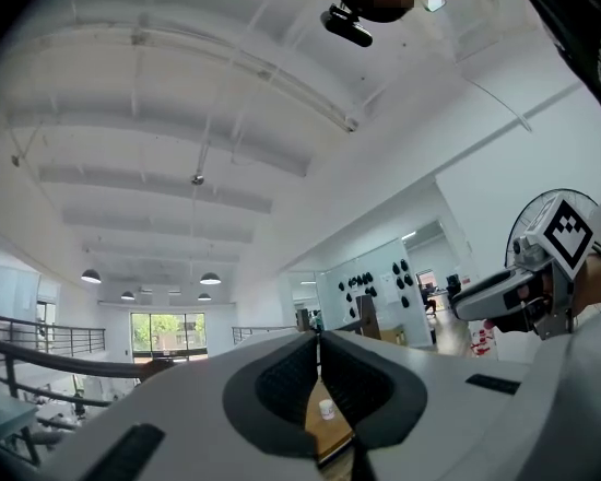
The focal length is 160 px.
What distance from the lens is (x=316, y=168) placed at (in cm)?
271.7

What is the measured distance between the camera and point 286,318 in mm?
3621

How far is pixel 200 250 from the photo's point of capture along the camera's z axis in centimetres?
501.0

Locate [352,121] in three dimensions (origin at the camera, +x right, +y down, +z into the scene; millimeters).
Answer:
(675, -1640, 1945)

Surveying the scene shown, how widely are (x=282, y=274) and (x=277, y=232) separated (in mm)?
1166

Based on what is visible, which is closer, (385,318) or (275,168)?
(275,168)

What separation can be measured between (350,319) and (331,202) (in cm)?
329.0

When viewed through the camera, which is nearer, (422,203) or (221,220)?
(422,203)

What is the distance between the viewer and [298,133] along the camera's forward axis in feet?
7.720

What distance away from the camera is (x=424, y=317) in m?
2.568

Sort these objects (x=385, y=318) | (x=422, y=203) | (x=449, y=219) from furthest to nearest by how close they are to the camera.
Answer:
(x=385, y=318) > (x=422, y=203) > (x=449, y=219)

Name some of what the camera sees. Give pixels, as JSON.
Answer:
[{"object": "container", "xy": [326, 410]}]

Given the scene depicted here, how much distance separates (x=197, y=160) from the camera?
2494 millimetres

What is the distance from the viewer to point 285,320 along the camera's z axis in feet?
11.765

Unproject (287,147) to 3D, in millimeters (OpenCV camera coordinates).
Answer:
(-225, -1548, 2568)

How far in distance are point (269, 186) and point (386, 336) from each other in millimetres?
3871

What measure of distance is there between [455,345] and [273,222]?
14.609 ft

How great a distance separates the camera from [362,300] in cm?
175.3
